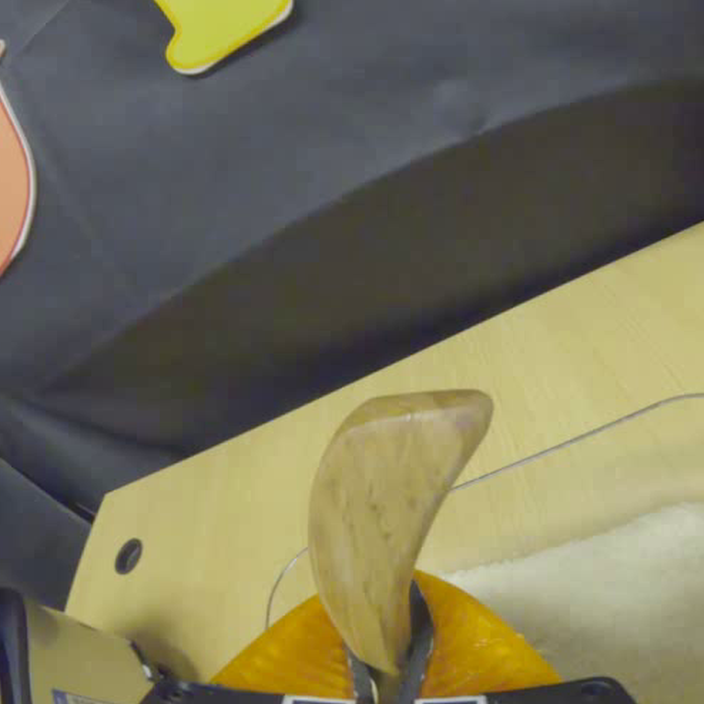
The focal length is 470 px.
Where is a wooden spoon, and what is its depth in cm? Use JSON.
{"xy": [404, 445], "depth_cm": 9.0}
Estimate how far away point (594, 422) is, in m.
0.29
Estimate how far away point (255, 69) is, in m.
0.26
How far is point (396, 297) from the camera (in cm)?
42.8
